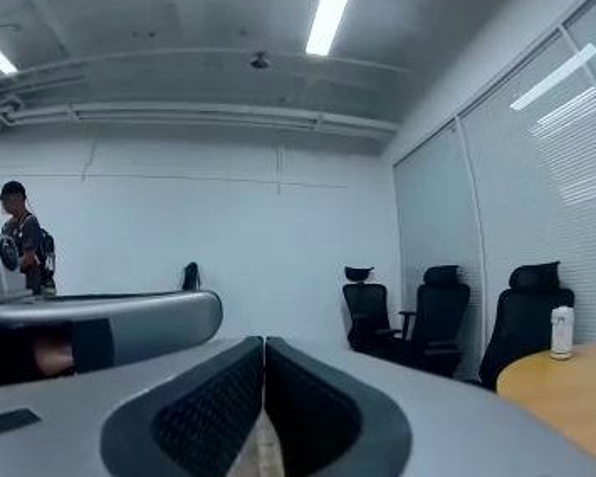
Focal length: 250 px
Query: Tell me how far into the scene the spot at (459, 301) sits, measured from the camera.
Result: 169.5 cm
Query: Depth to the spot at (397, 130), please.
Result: 260.5 cm
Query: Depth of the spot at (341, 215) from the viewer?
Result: 286.4 cm
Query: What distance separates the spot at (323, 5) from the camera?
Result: 129.2 cm
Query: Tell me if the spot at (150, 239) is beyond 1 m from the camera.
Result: yes
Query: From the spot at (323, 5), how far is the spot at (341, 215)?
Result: 204.7 cm
